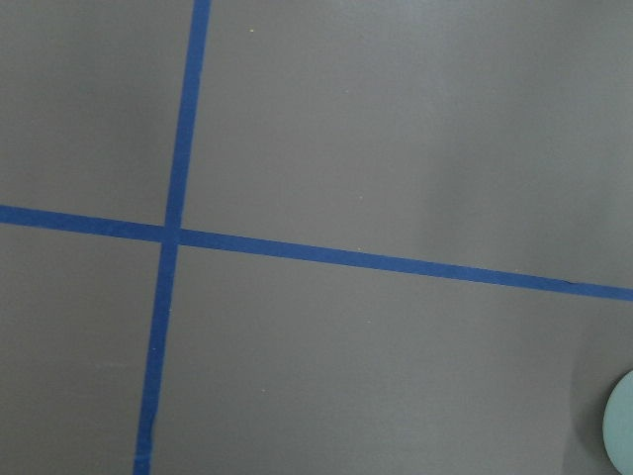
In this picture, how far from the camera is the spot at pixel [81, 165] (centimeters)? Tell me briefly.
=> 26.9 centimeters from the camera.
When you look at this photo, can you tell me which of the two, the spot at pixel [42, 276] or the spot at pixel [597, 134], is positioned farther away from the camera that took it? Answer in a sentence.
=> The spot at pixel [597, 134] is the more distant one.
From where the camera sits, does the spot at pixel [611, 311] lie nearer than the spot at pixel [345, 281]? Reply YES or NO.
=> NO.
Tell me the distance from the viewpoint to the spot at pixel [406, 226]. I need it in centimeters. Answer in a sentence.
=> It's about 32.4 centimeters away.
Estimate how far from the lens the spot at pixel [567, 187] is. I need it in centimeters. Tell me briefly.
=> Somewhere near 35.8 centimeters.
